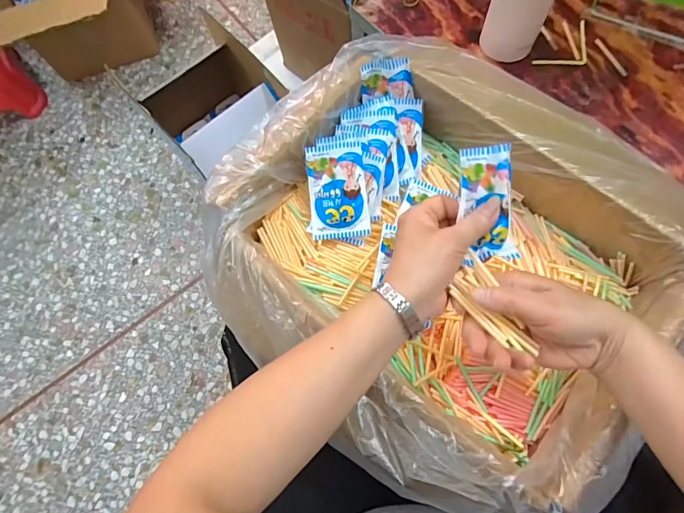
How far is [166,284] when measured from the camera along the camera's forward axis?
1.15 m

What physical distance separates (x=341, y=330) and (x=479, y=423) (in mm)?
206

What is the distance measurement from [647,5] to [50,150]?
1570 mm

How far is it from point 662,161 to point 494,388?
339 millimetres

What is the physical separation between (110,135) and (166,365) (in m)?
0.79

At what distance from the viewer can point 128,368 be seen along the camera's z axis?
1.10 metres

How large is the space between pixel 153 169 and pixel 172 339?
1.799 feet

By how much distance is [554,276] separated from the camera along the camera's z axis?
18.55 inches

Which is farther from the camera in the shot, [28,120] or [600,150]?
[28,120]

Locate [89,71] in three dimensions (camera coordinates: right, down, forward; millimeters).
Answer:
(-870, -636, 1407)

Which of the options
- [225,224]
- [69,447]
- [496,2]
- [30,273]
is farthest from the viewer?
[30,273]

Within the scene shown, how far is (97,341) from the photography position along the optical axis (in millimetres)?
1131

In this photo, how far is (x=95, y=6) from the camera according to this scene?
3.647ft

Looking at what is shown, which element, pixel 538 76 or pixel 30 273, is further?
pixel 30 273

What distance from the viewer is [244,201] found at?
431 millimetres

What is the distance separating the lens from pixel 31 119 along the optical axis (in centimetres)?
138.5

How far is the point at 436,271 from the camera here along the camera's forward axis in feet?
1.07

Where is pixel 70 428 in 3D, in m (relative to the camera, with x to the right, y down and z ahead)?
(-0.703, 0.446, 1.058)

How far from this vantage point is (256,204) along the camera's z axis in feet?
1.45

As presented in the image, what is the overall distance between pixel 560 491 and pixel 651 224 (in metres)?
0.26

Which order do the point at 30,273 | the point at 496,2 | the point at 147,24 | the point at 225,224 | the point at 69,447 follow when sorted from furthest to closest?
the point at 147,24 > the point at 30,273 > the point at 69,447 > the point at 496,2 > the point at 225,224

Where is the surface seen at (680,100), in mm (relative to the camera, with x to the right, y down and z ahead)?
(421, -194, 508)
